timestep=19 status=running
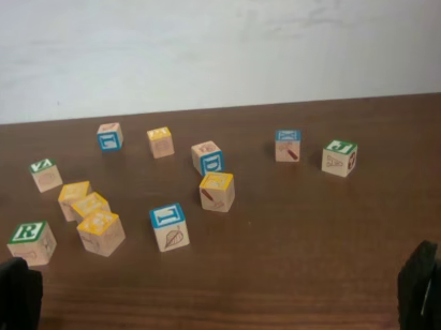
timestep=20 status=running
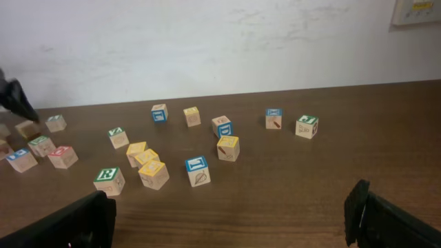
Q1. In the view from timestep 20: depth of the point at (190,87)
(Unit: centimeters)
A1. 63.8

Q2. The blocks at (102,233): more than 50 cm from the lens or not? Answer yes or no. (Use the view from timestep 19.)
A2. No

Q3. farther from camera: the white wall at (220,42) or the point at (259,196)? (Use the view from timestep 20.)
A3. white wall at (220,42)

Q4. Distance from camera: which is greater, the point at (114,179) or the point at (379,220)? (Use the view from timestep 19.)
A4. point at (114,179)

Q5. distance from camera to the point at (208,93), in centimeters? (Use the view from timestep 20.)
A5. 64.4

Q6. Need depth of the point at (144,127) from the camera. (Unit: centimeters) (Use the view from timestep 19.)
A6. 59.7

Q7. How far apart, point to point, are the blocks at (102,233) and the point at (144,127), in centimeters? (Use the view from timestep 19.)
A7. 30.0

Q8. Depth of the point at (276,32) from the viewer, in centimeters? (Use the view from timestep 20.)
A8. 54.6

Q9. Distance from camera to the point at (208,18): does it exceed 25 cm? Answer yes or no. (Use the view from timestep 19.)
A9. Yes

